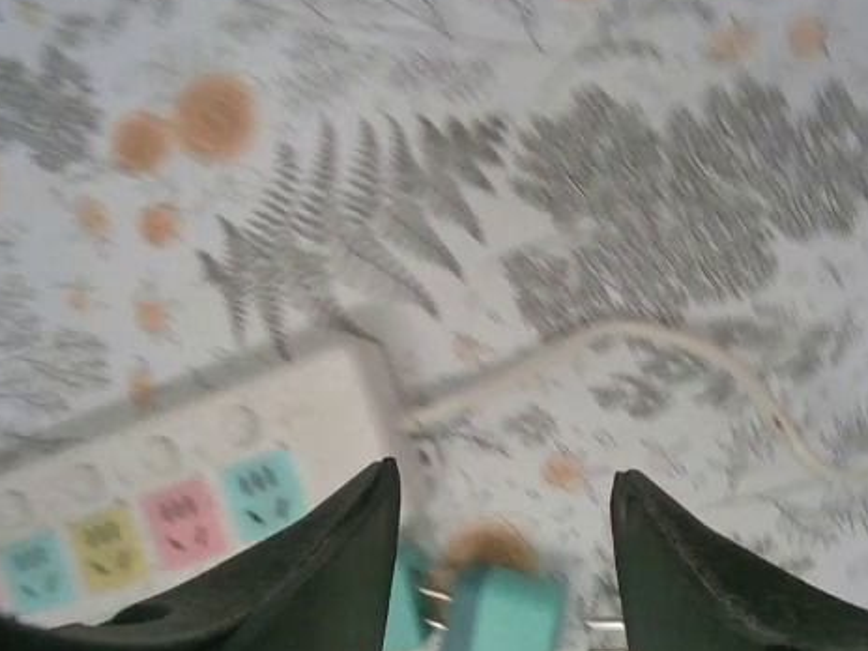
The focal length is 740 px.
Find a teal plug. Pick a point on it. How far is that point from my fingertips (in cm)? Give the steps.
Where the fingertips would meet: at (503, 482), depth ≈ 14.9 cm
Teal plug: at (506, 614), depth ≈ 29.2 cm
Forward = object depth − fingertip depth = 29.2 − 14.9 = 14.3 cm
Right of the fingertips ≈ -0.1 cm
Down from the fingertips ≈ 7.1 cm
Straight-line distance = √(forward² + right² + down²) = √(14.3² + (-0.1)² + 7.1²) = 16.0 cm
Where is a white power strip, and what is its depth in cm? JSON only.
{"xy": [100, 526], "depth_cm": 32.7}
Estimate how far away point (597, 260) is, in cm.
30.2
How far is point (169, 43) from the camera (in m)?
0.338
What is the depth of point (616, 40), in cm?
29.5
